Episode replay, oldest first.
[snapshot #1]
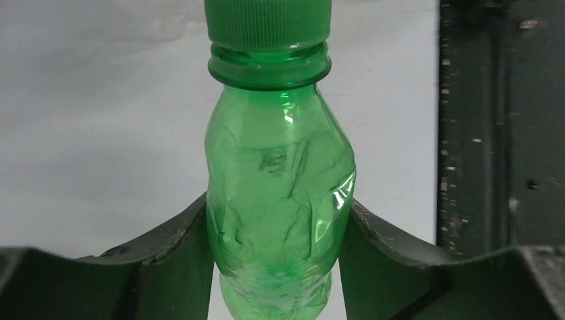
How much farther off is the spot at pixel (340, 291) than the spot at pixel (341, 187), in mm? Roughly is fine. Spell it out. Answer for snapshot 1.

Two hundred fifteen millimetres

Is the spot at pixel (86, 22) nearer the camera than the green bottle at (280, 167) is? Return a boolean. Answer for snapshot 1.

False

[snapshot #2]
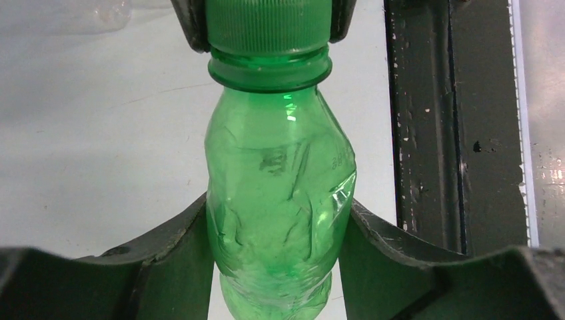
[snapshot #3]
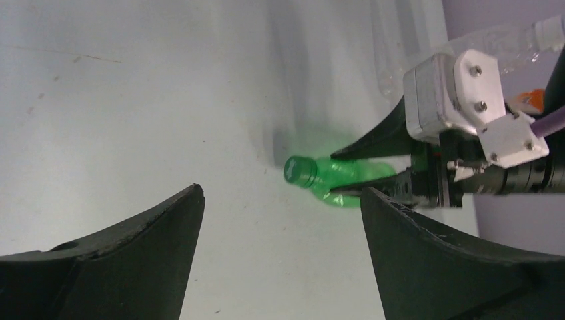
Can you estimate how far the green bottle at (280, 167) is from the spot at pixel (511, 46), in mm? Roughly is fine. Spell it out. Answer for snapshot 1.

Three hundred forty-two millimetres

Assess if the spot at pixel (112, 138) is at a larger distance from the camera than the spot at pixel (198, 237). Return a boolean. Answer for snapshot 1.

True

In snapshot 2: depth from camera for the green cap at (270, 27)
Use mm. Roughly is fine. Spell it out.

Fifty-nine millimetres

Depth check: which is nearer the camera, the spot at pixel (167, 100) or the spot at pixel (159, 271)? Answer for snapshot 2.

The spot at pixel (159, 271)

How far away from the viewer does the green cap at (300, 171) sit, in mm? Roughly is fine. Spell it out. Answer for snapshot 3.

Two hundred seventy-two millimetres

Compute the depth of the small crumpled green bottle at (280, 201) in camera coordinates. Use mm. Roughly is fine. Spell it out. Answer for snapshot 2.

Eighty-four millimetres

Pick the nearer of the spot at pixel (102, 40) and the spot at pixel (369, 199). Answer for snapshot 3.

The spot at pixel (369, 199)

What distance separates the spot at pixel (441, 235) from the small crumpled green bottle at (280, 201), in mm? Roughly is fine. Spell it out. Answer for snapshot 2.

Two hundred eighty-two millimetres

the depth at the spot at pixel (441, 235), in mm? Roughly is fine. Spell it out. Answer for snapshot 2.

Three hundred one millimetres

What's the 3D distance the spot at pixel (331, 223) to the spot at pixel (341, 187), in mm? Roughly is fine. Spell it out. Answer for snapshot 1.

Thirteen millimetres

